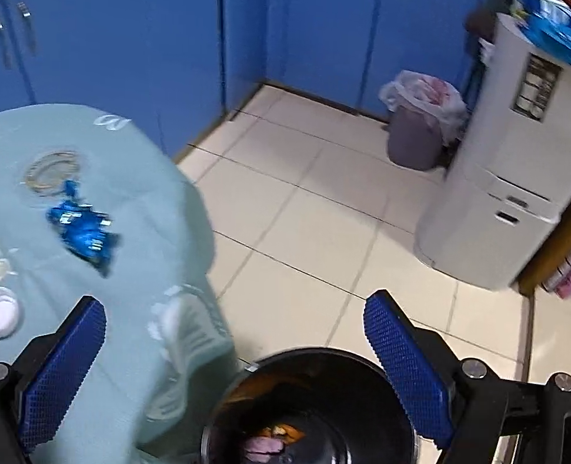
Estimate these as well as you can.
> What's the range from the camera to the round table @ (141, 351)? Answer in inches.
9 inches or so.
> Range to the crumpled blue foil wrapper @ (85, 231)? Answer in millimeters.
Somewhere near 243 millimeters.
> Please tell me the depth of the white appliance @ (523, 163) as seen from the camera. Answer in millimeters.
Its depth is about 690 millimeters.
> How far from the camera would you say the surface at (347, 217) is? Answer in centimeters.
It's roughly 113 centimeters from the lens.
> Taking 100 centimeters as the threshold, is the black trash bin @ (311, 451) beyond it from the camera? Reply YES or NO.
NO.
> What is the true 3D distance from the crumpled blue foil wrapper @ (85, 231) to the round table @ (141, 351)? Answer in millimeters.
Looks like 101 millimeters.
